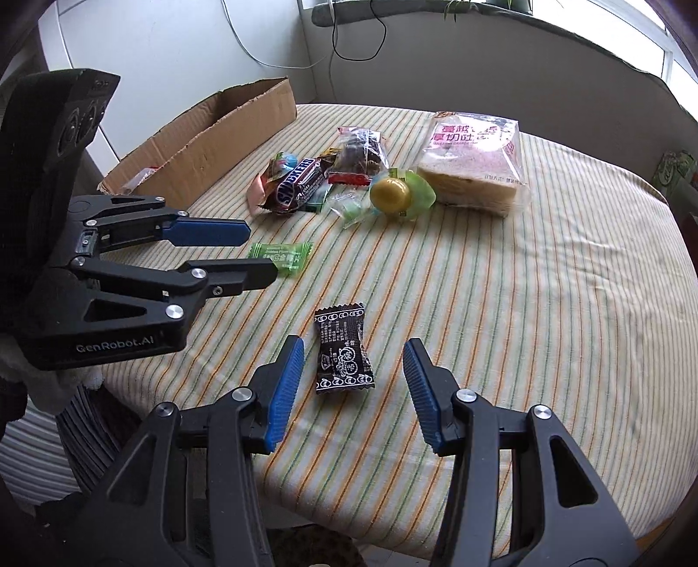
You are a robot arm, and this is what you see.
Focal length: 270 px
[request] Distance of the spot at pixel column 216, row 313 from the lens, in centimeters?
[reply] 16 cm
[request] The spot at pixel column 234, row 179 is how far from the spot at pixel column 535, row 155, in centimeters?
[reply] 34 cm
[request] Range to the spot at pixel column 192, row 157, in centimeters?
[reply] 21 cm
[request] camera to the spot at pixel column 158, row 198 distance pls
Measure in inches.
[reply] 6 in
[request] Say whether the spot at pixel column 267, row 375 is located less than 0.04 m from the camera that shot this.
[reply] No
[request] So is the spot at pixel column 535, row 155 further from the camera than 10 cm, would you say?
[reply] Yes
